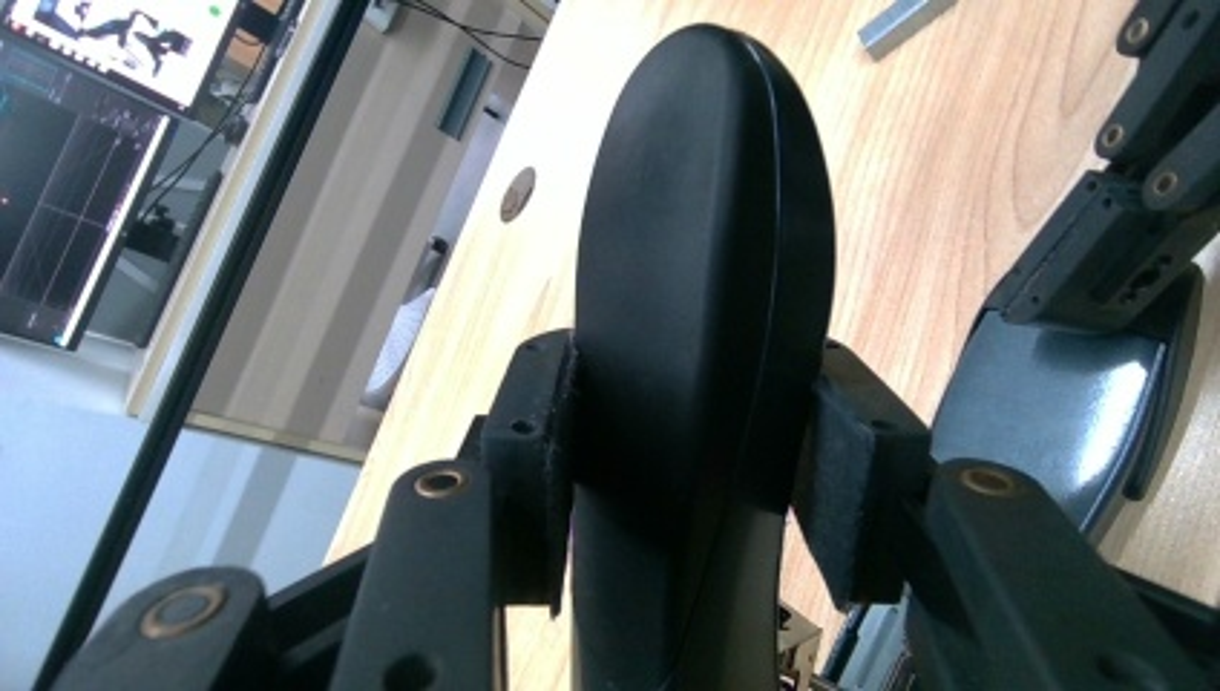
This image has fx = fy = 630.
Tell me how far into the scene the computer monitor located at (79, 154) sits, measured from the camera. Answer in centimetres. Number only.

141.7

